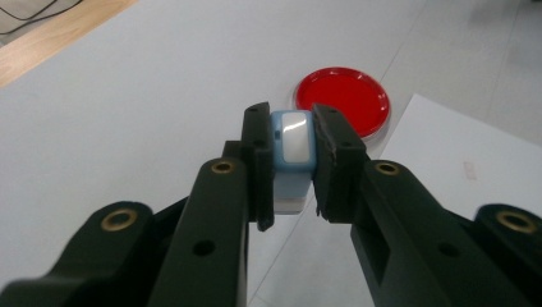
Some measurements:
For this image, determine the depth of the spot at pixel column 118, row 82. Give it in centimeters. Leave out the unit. 26.1
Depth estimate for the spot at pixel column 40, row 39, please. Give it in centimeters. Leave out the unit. 32.8
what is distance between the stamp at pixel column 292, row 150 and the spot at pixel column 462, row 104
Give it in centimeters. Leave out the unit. 21.6
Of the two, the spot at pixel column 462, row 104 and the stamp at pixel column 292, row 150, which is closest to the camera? stamp at pixel column 292, row 150
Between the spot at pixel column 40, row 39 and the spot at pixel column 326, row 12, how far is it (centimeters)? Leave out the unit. 34.2
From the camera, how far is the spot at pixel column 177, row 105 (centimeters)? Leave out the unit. 24.3
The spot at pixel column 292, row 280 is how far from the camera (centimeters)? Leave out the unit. 16.5
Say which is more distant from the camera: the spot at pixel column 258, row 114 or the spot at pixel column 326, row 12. spot at pixel column 326, row 12
